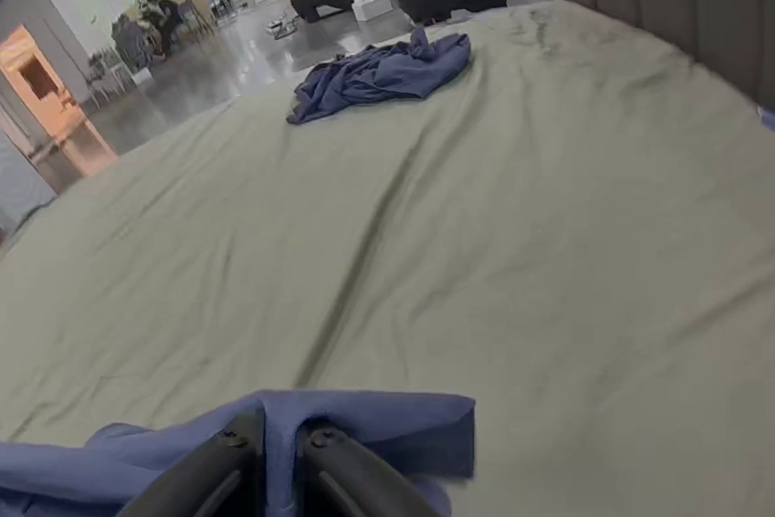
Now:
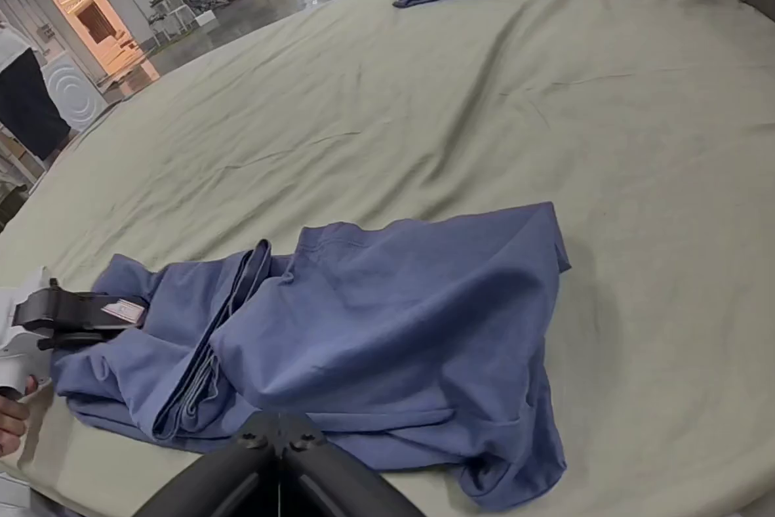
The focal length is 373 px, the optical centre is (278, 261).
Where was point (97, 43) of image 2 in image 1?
[39, 100]
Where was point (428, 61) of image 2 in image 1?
[301, 238]
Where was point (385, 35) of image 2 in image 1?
[270, 179]
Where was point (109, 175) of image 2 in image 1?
[19, 329]
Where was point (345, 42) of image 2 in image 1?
[230, 184]
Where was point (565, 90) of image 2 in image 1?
[443, 303]
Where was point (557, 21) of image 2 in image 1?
[460, 155]
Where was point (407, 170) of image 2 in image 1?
hidden
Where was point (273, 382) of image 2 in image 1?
out of view
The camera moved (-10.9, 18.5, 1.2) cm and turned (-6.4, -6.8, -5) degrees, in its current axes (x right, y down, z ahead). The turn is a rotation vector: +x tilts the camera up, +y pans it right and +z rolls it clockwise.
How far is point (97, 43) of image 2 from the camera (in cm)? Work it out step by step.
In image 1: (39, 100)
Lens distortion: too large to triangulate
Depth ≈ 608.9 cm
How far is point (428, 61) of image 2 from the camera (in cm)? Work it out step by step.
In image 1: (301, 238)
Lens distortion: too large to triangulate
Depth ≈ 40.7 cm
